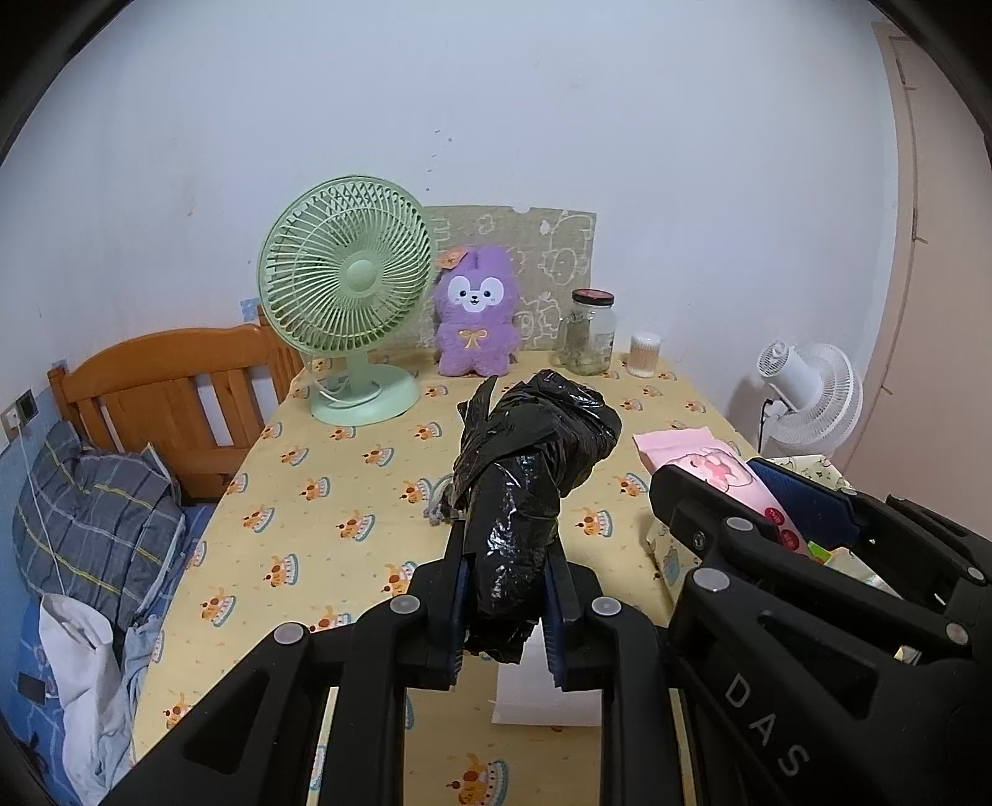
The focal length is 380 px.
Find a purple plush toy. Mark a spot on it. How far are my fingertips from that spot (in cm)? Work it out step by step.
Where the fingertips would meet: at (499, 532), depth ≈ 13.1 cm
Purple plush toy: at (477, 295), depth ≈ 58.4 cm
Ahead = object depth − fingertip depth = 58.4 − 13.1 = 45.3 cm
Right of the fingertips ≈ -3.7 cm
Down from the fingertips ≈ -25.5 cm
Distance = √(ahead² + right² + down²) = √(45.3² + (-3.7)² + (-25.5)²) = 52.1 cm
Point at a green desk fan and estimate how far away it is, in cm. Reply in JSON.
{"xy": [346, 256], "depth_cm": 35.0}
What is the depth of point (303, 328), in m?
0.373
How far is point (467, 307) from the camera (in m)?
0.584
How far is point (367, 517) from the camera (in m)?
0.360
